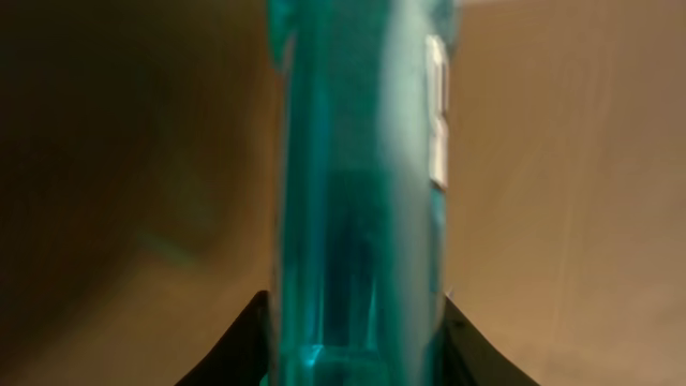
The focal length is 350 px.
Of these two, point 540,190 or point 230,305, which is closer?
point 230,305

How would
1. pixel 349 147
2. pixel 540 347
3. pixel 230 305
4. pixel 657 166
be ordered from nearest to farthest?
pixel 349 147 → pixel 230 305 → pixel 657 166 → pixel 540 347

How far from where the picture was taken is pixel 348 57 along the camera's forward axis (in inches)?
2.84

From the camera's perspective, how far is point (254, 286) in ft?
0.511

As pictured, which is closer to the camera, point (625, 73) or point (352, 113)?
point (352, 113)

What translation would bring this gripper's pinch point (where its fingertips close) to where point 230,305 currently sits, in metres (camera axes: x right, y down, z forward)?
(-0.045, 0.012, 0.048)

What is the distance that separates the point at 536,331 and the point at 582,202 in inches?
5.90

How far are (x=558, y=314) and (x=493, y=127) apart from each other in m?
0.216

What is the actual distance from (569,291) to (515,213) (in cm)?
10.1

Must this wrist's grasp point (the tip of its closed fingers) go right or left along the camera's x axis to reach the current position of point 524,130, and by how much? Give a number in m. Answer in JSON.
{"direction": "right", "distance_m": 0.188}

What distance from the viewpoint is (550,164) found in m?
0.359

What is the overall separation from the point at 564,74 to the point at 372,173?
359 mm

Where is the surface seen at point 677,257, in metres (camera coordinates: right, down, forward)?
(0.333, 0.065, 0.340)

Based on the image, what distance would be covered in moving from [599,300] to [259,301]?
16.31 inches

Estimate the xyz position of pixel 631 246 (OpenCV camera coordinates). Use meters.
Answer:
(0.294, 0.055, 0.347)

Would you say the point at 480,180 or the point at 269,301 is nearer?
the point at 269,301

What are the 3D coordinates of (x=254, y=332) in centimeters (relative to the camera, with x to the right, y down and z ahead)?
(-1.7, 2.8, 7.0)

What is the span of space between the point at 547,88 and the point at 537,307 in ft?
0.758

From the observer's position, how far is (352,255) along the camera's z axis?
0.071 m

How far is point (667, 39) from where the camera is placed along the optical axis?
316 millimetres

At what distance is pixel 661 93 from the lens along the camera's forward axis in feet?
1.060

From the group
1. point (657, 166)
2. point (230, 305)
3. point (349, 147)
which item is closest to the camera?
point (349, 147)

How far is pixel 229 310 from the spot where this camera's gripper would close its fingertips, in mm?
67

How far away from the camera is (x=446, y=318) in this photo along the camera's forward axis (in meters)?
0.073

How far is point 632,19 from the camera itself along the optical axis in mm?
322

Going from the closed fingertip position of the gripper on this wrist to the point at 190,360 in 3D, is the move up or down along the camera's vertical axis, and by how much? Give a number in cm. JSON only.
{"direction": "down", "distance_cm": 2.6}

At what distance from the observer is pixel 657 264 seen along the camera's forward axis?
34.4 cm
